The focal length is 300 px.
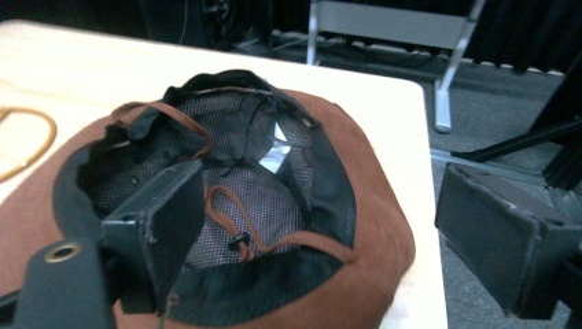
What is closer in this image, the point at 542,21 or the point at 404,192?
the point at 404,192

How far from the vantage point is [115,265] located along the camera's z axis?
6.3 cm

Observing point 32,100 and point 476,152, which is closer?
point 32,100

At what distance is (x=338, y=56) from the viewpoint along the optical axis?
1909 millimetres

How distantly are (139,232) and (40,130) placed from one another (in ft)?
1.298

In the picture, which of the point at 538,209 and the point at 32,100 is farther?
the point at 32,100

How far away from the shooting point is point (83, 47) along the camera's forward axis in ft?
1.737

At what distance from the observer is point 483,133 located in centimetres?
137.1

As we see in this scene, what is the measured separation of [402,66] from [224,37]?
1.130 metres

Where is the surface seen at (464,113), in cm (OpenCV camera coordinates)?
(87.8, -25.8, 149.5)

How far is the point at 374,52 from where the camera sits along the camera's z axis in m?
1.969

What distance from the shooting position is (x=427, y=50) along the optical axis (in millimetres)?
1919

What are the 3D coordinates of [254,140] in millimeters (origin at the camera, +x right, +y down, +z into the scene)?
(-34, -23, 285)

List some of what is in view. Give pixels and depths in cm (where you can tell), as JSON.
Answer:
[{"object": "upturned hat", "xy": [357, 206], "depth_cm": 19.6}, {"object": "brown cord", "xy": [213, 213]}, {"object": "white label", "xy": [279, 154], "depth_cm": 27.8}]

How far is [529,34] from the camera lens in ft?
5.652

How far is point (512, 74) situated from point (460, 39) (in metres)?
0.691

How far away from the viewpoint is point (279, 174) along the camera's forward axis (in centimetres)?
28.2

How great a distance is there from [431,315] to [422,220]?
0.087m
